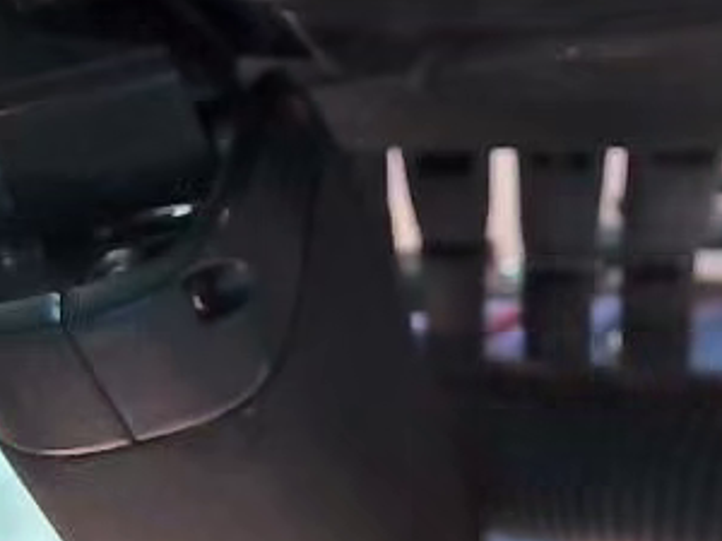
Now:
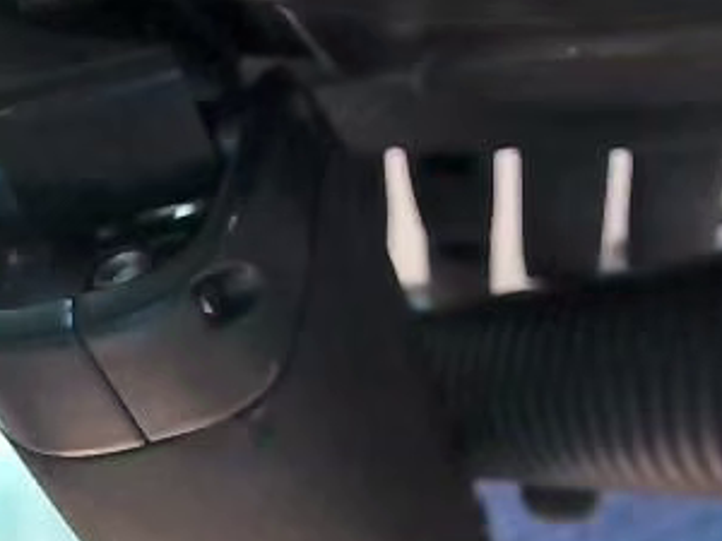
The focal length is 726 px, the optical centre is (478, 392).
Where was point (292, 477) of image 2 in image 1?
on the gripper
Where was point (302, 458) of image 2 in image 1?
on the gripper
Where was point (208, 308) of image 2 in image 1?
on the gripper
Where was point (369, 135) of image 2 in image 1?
on the gripper
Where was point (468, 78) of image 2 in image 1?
on the gripper
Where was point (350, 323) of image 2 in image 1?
on the gripper
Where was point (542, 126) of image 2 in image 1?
on the gripper
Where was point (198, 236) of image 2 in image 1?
on the gripper
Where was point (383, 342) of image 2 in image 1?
on the gripper
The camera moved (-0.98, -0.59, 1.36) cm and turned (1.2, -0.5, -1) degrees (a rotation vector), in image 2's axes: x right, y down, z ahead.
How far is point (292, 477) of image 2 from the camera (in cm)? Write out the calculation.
Same point in image 1: it moves with the camera, so can't triangulate
Depth ≈ 7.2 cm
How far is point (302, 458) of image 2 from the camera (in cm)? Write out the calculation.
Same point in image 1: it moves with the camera, so can't triangulate
Depth ≈ 7.2 cm
